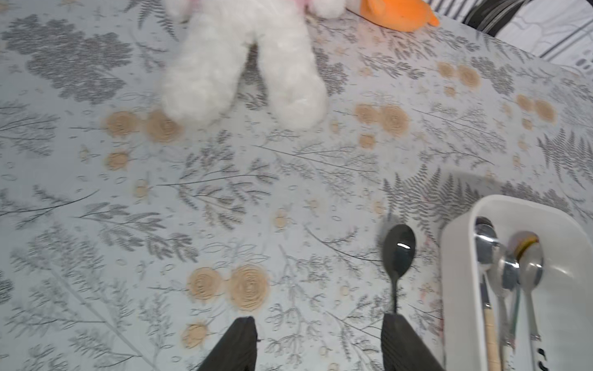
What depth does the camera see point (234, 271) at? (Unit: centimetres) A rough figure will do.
27cm
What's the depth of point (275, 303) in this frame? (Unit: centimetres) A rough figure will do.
27cm
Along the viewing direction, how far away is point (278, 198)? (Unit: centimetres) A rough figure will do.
30cm
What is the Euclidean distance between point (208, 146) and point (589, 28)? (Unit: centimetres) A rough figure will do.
63cm
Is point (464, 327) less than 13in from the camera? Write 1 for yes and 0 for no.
1
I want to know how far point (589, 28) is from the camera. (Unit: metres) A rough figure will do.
0.42m
